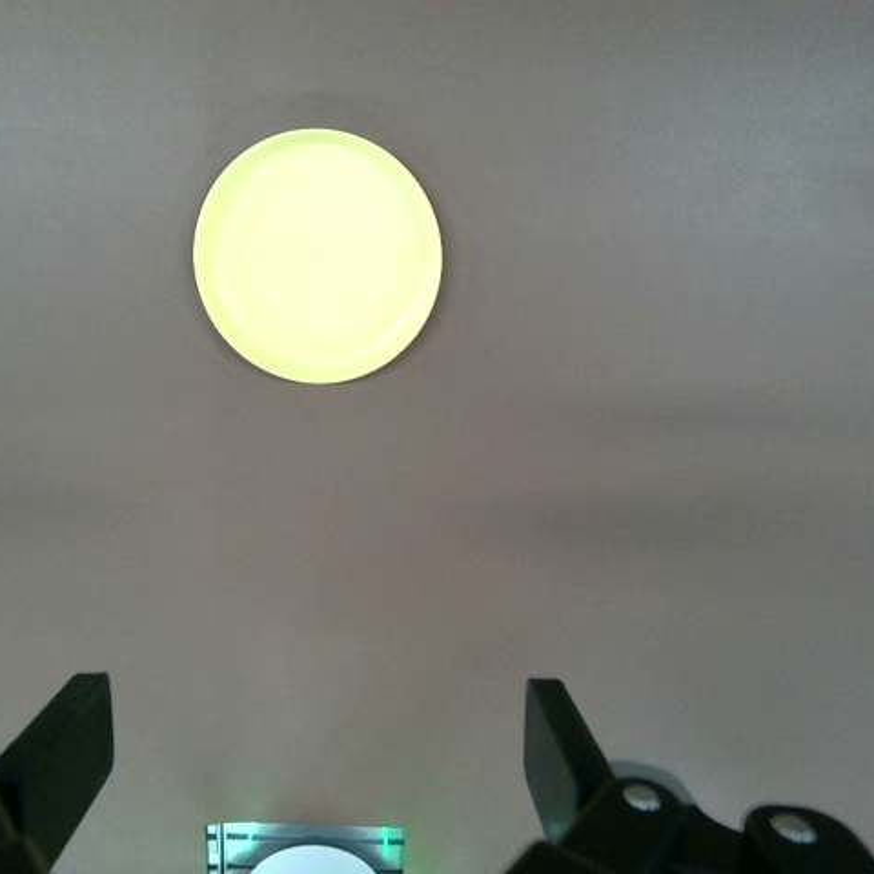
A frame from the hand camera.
the yellow plate at [317, 237] in-plane TCP correction: left 27 mm, up 169 mm
forward end effector travel left to the yellow plate at [317, 237]: 395 mm
